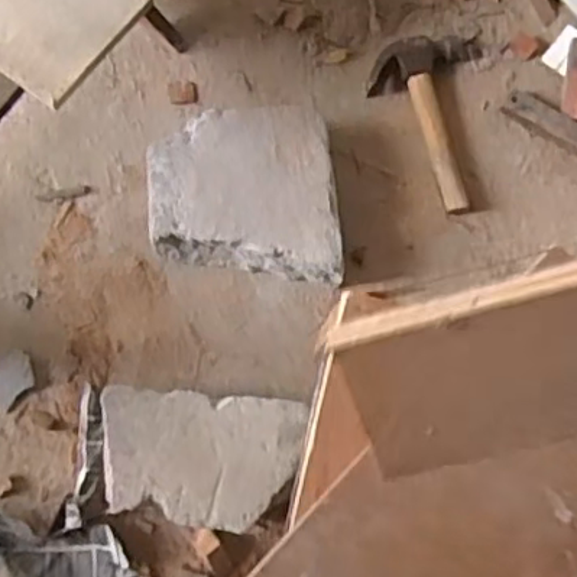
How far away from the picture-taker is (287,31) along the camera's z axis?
966 millimetres

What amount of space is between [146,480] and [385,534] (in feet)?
0.844

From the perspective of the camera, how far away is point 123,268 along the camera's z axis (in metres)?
0.895

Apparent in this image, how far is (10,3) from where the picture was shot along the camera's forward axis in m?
0.724

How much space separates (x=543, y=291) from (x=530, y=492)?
0.287 metres

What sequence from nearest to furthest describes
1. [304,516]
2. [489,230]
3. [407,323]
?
[407,323], [304,516], [489,230]

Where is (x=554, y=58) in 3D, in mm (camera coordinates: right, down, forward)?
(321, -278, 977)

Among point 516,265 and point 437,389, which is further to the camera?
point 516,265

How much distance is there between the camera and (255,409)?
808 mm

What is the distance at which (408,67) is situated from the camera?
943 millimetres

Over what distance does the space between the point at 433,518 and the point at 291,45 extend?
57.6 cm

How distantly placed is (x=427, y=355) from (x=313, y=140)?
47.2 cm

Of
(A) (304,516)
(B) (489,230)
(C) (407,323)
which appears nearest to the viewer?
(C) (407,323)

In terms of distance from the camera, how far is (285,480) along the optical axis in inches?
31.44

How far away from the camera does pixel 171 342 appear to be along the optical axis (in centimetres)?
87.9

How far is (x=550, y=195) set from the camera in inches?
36.71

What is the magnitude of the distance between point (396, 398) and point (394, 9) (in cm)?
66.1

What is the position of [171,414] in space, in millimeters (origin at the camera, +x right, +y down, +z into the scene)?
(-115, 122, 802)

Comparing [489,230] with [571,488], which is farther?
[489,230]

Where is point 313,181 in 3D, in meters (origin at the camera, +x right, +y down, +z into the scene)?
(0.026, -0.114, 0.853)

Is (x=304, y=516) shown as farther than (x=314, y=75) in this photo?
No

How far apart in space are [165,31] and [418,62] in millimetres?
302

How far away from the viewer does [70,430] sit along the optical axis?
2.803ft
